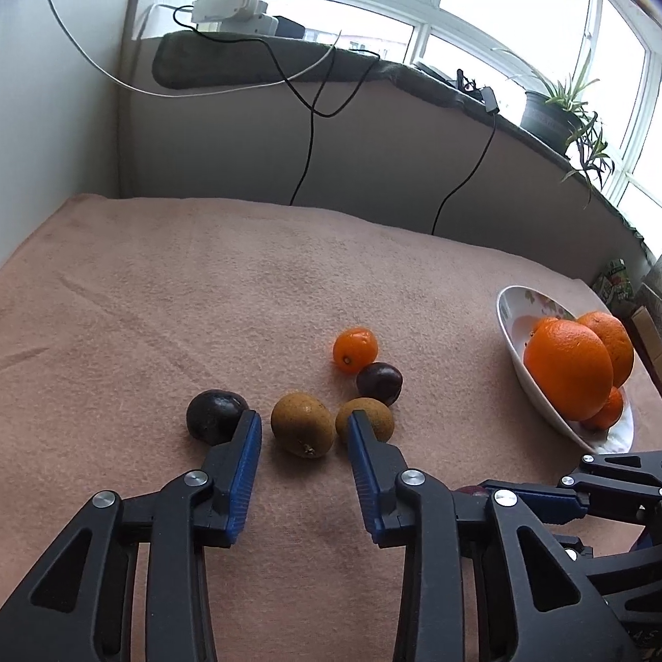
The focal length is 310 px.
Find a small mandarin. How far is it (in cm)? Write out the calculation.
Pixel: (355, 350)
Edges: (334, 364), (374, 335)
Apparent size = √((374 - 334)² + (364 - 335)²) = 49 px
Actual size ≈ 2.7 cm
Distance from the camera = focal length × actual size / apparent size = 310 × 2.7 / 49 = 17.1 cm
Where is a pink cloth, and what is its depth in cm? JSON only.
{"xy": [132, 306], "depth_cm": 17.1}
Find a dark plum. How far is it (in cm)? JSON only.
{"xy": [214, 416], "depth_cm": 12.0}
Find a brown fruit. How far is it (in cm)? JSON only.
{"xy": [301, 424], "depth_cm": 12.1}
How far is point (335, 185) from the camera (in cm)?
40.8
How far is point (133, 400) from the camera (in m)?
0.131
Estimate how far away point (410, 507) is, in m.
0.071
